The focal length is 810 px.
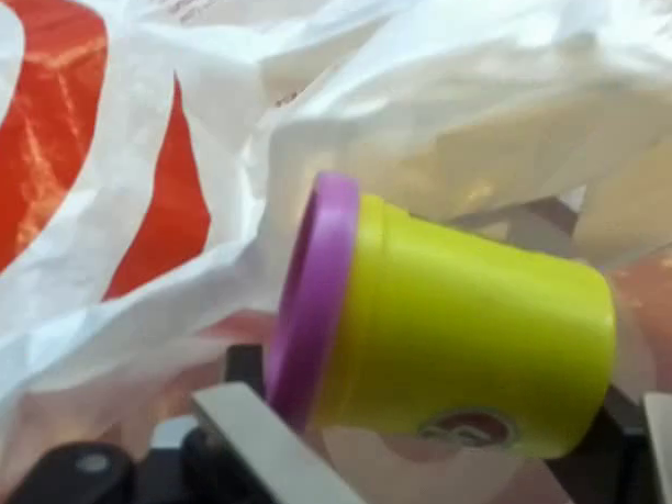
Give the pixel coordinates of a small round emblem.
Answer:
(470, 426)

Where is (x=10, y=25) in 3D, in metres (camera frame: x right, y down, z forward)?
(-0.094, -0.066, 0.228)

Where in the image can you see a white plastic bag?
[165, 22]

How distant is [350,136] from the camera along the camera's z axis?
0.194 m

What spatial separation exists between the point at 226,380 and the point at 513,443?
51mm

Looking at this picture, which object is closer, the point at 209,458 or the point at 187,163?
the point at 209,458

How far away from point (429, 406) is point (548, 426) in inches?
0.82

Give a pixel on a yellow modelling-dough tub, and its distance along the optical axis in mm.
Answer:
[472,329], 130 mm

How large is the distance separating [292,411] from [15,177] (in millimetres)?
112

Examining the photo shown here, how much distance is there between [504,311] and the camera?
13.2cm

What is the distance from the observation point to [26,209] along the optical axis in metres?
0.196

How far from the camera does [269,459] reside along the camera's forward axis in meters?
0.104

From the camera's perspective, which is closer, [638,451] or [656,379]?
[638,451]

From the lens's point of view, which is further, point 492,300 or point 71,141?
point 71,141

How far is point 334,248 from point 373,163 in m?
0.075

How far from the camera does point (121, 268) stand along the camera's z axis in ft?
0.650

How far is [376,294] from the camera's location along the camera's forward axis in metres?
0.126

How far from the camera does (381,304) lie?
0.126 metres

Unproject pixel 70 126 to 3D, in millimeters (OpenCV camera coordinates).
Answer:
(-72, -34, 213)

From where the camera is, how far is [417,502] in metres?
0.314

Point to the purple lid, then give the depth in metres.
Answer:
(312, 302), 0.123 metres
